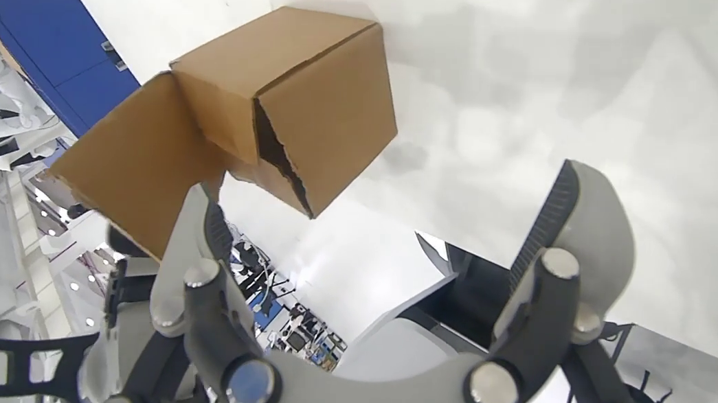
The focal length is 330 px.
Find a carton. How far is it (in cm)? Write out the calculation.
Position in the image: (304, 105)
Edge pixels: (98, 211), (387, 67)
Span in pixels = sqrt((387 - 98)**2 + (211 - 67)**2) = 323 px
Physical span ~ 15.4 cm
Distance = focal length * physical span / span in pixels = 330 * 15.4 / 323 = 15.7 cm
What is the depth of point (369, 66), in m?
0.172
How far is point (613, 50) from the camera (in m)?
0.114
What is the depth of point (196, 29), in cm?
29.3
